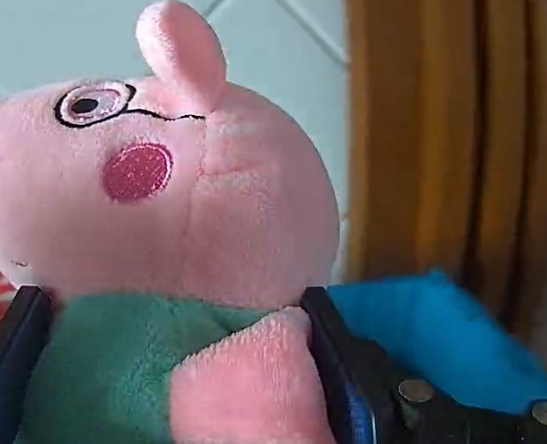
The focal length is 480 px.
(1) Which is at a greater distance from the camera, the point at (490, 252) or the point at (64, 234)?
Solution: point at (490, 252)
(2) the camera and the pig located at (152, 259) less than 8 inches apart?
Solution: yes
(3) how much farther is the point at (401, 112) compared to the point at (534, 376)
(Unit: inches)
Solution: 13.3
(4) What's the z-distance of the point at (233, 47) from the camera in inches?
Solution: 28.2
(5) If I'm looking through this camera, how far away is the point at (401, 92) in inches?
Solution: 28.3
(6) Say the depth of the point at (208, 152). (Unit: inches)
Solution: 4.3
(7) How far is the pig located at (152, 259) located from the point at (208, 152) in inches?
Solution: 1.1
